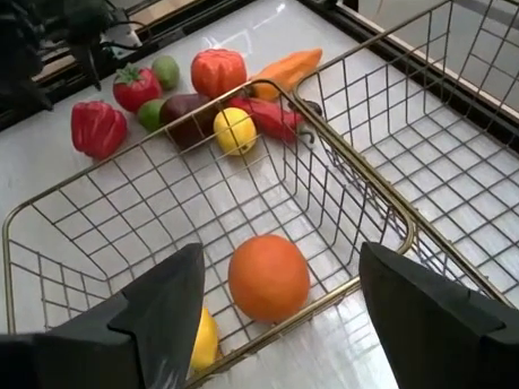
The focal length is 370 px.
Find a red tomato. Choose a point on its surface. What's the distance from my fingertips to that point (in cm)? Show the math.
Where the fingertips would meet: pixel (285, 261), depth ≈ 10.9 cm
Red tomato: pixel (137, 87), depth ≈ 53.4 cm
Ahead = object depth − fingertip depth = 53.4 − 10.9 = 42.5 cm
Right of the fingertips ≈ -17.2 cm
Down from the fingertips ≈ -17.8 cm
Distance = √(ahead² + right² + down²) = √(42.5² + (-17.2)² + (-17.8)²) = 49.2 cm
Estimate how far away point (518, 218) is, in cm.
35.2
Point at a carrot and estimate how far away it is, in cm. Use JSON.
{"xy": [285, 71], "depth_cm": 51.4}
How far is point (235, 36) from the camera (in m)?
0.651
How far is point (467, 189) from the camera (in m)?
0.381
